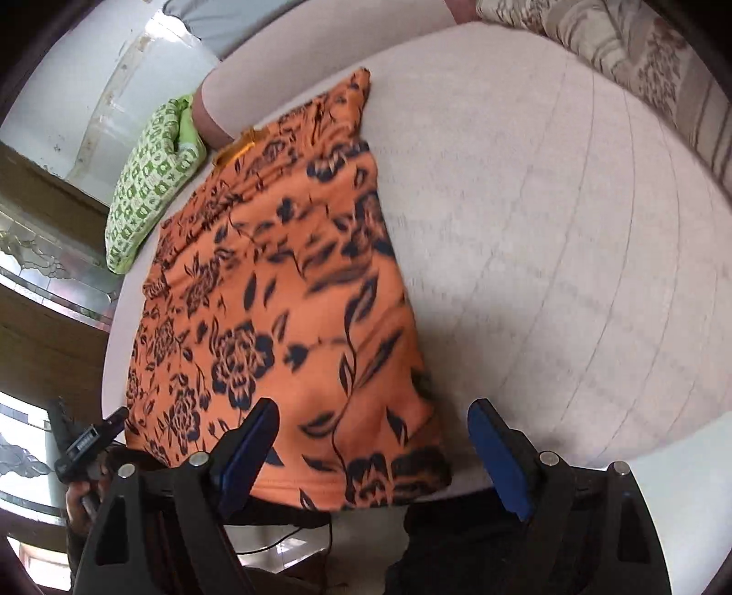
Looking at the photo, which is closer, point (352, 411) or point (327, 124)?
point (352, 411)

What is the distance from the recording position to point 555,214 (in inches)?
5.02

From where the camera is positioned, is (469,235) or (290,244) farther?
(290,244)

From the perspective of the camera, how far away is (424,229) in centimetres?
16.7

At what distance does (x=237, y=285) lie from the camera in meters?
0.231

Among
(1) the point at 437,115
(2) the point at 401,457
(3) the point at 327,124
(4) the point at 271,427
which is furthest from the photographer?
(3) the point at 327,124

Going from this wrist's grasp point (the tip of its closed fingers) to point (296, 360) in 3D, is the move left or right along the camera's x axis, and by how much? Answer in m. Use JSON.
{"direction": "left", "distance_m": 0.047}

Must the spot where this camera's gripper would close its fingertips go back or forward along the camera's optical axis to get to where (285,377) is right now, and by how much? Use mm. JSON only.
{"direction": "forward", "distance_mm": 39}

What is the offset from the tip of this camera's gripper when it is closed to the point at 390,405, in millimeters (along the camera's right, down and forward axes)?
(8, 5, 7)

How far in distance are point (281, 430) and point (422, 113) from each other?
0.954ft

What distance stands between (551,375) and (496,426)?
0.048 meters

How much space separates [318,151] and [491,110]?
16.8 cm

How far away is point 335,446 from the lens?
14.1 centimetres

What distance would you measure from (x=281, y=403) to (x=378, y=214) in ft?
0.454

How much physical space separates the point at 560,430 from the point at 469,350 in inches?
2.36

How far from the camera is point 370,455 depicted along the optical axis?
13.3 centimetres

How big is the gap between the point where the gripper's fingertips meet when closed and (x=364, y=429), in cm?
2.1

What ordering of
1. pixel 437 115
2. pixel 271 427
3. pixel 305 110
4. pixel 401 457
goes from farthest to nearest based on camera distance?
pixel 305 110
pixel 437 115
pixel 401 457
pixel 271 427

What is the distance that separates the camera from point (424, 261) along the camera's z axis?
0.160m

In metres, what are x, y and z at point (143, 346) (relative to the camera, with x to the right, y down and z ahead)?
(-0.353, 0.040, 0.331)

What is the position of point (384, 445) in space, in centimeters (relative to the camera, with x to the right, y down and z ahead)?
(0.6, 6.2, 13.2)

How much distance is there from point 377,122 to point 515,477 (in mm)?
310

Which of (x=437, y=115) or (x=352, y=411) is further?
(x=437, y=115)

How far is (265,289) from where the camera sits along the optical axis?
206 millimetres

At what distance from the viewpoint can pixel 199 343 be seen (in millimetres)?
236

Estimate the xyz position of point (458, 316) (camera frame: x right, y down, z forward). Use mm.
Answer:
(44, -2, 140)

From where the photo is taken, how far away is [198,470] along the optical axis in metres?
0.060
